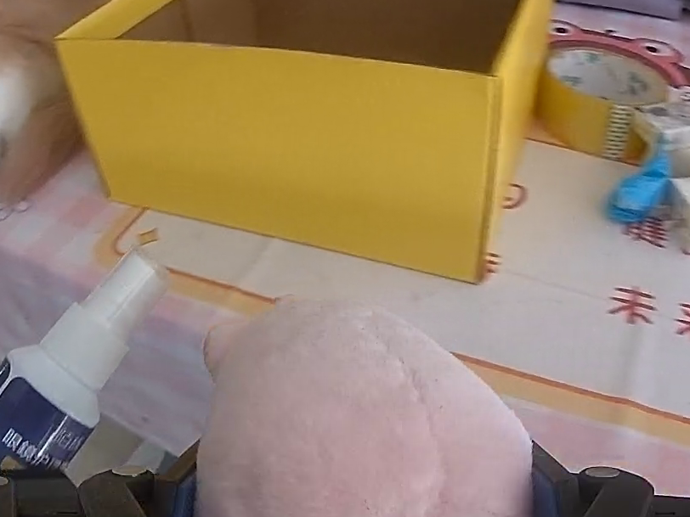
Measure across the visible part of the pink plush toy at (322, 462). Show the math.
Actual size ≈ 5.8 cm
Endpoints: (197, 462), (532, 462)
Size in the image = 532 - 197 = 335 px
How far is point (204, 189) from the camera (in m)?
0.34
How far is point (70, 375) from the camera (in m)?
0.16
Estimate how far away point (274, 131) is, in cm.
29.1
